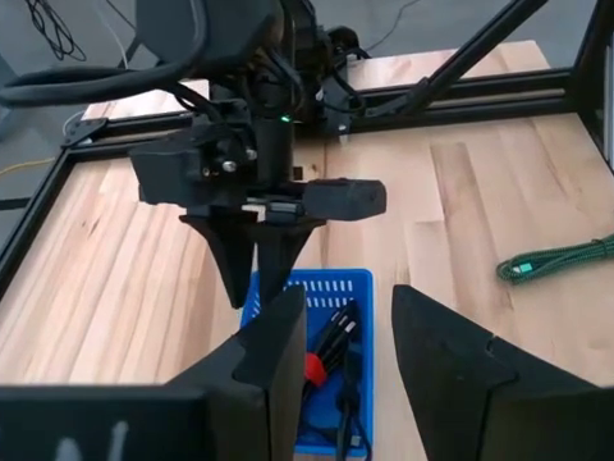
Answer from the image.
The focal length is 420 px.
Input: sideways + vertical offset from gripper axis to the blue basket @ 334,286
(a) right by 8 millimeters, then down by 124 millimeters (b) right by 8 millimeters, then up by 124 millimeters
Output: (a) right by 8 millimeters, then down by 124 millimeters
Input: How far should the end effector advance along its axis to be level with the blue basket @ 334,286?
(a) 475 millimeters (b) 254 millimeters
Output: (b) 254 millimeters
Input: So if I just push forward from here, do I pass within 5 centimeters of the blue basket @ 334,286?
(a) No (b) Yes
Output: (a) No
